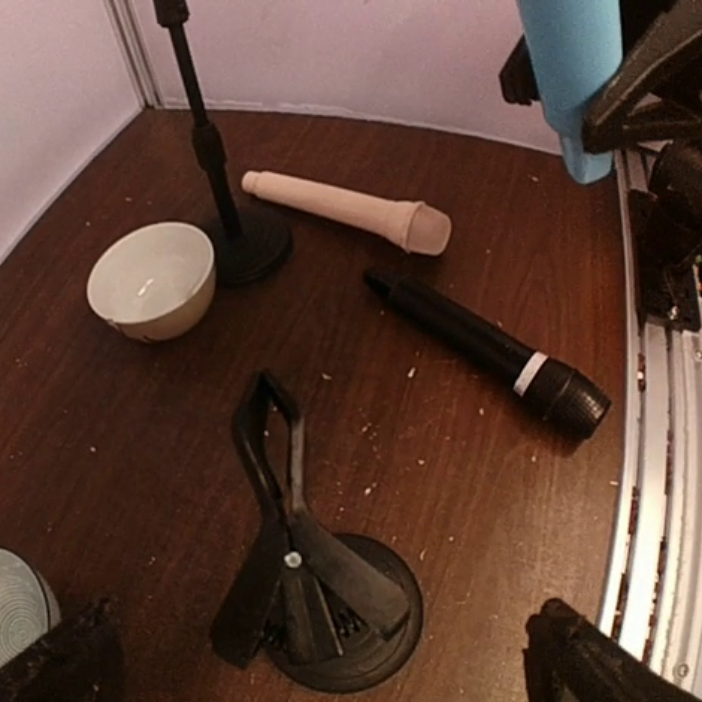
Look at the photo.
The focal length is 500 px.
Quick check: fingertips to the smooth blue microphone at (574, 36), along the approach axis, how far, in centimeters? Leave out the unit.
8.3
Please say distance from gripper finger tip until the black microphone at (551, 387). [centimeters] Leave out the unit.
30.0
In the eye-in-hand camera, how far vertically is the smooth blue microphone at (574, 36) from the gripper's approach line, in centimeters? Leave out the unit. Use signs: + is down.
-13.1
how much do we shift the wrist sideways to center the fingers on the smooth blue microphone at (574, 36)
[centimeters] Leave out the unit. Use signs: + is right.
+7.3
